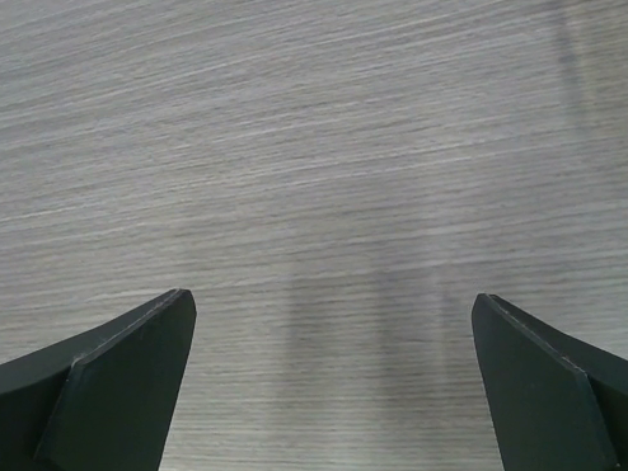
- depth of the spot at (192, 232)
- It's roughly 9.9 inches from the lens.
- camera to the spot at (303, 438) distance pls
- 8.2 inches, roughly.
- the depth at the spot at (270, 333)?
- Close to 8.8 inches.
